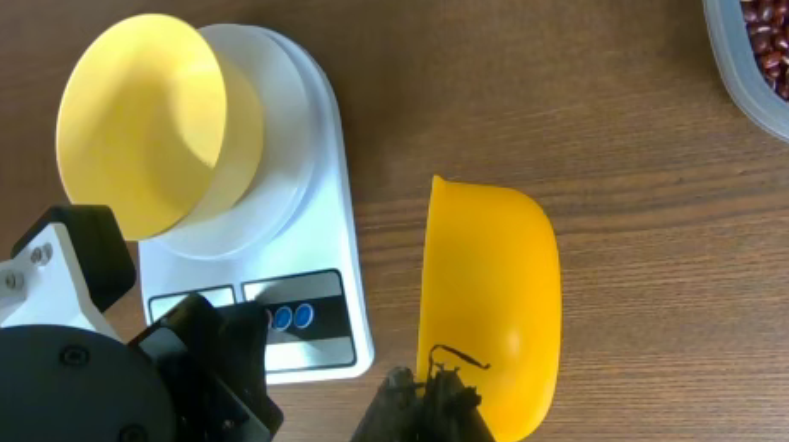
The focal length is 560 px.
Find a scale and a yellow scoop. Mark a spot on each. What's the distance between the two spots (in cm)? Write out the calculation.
Scale: pixel (268, 255), depth ≈ 32.4 cm
Yellow scoop: pixel (492, 296), depth ≈ 11.7 cm
Offset in the image plane ≈ 10.8 cm
Depth offset = 32.4 − 11.7 = 20.7 cm
Total distance = √(offset in the image plane² + depth offset²) = √(10.8² + 20.7²) = 23.3 cm
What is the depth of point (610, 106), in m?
0.29
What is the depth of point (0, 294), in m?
0.21
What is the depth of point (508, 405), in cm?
11.5
